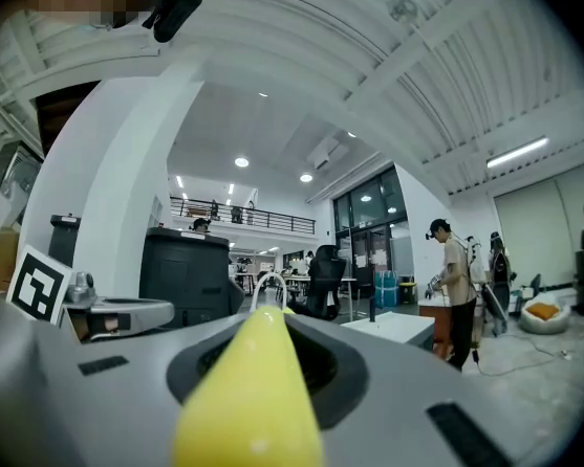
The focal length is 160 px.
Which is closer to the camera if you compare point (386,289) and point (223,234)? Point (386,289)
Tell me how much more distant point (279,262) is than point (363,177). 0.87 meters
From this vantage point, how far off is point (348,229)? 6.20 meters
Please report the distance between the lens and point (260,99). 3.31 meters
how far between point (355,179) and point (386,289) 3.96 meters
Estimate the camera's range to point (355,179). 5.63 meters
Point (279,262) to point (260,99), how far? 5.47 meters
